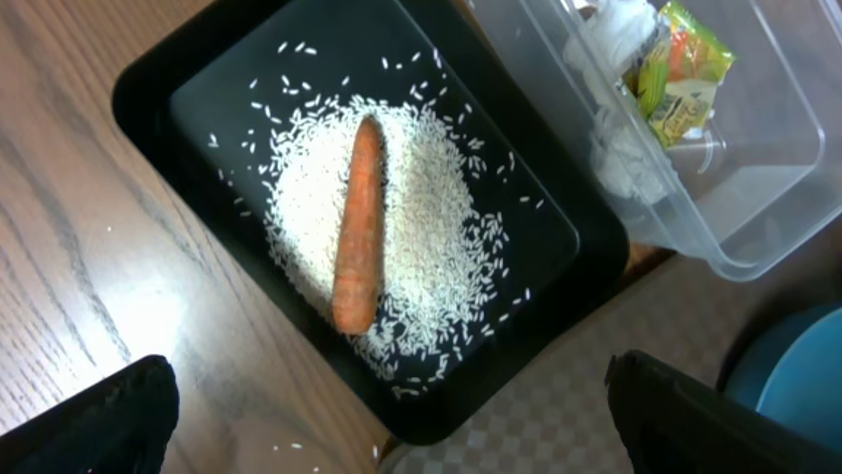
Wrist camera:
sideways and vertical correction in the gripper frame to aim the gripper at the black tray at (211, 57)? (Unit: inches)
To center the black tray at (211, 57) on the tool axis, the gripper moves 4.2 inches to the left and 1.2 inches up.

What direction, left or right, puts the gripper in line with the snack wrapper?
Right, as far as I can tell.

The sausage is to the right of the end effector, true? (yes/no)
no

